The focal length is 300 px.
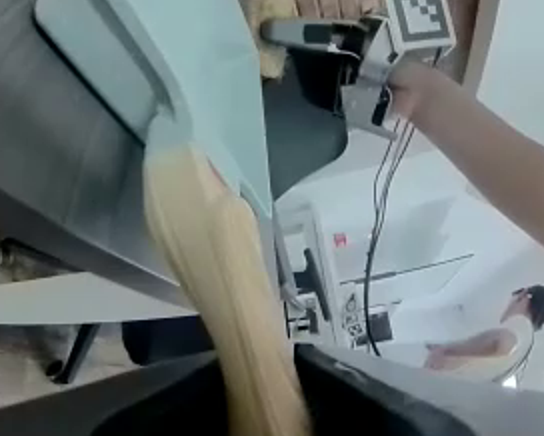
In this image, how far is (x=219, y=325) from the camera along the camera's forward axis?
8.3 cm

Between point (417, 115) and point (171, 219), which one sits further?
point (417, 115)

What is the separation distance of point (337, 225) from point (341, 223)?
2.3 centimetres

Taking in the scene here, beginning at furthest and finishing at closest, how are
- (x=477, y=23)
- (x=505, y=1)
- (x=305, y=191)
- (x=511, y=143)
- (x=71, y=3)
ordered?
1. (x=305, y=191)
2. (x=477, y=23)
3. (x=505, y=1)
4. (x=511, y=143)
5. (x=71, y=3)

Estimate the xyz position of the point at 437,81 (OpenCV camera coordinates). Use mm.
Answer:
(169, -138, 270)

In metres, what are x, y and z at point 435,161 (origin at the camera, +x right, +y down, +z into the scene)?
(0.635, -0.217, 1.086)

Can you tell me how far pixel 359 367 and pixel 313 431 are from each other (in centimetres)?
2.3

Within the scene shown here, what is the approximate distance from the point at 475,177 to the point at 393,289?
6.757 feet

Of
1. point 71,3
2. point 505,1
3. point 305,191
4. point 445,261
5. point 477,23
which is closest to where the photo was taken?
point 71,3

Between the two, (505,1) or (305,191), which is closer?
(505,1)

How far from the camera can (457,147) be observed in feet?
0.938

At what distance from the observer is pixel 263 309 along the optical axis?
0.085 meters

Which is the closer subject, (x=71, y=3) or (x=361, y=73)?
(x=71, y=3)

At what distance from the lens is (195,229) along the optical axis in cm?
9.2

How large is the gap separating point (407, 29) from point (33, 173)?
11.92 inches

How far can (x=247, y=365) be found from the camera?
7.8 centimetres

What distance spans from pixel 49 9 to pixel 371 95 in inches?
10.78

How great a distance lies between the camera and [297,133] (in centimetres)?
89.4

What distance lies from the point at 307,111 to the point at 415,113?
596mm

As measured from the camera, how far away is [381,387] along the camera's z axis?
2.63 inches

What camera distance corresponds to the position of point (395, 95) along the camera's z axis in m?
0.286

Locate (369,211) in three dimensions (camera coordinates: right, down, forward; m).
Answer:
(0.431, -0.029, 1.312)

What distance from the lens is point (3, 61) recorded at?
2.24 inches
